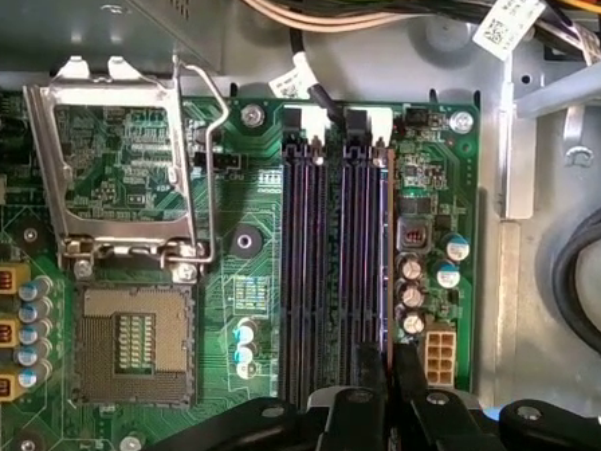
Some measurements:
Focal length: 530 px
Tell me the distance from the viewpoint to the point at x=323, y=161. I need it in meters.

approximately 0.176 meters

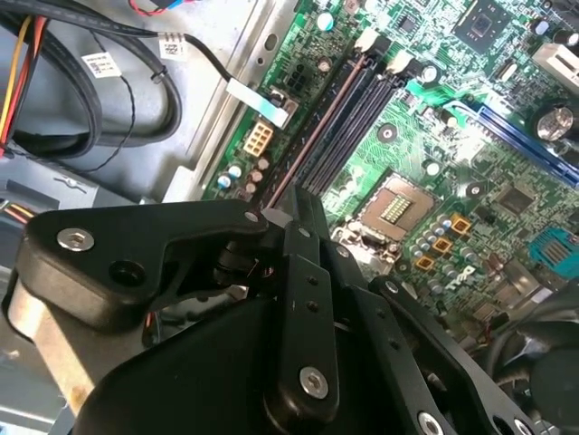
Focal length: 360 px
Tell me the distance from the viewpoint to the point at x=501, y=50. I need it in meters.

approximately 0.193 meters

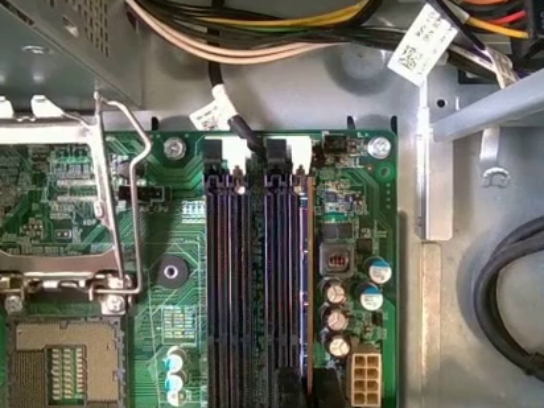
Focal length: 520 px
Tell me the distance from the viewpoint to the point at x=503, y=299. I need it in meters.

approximately 0.200 meters

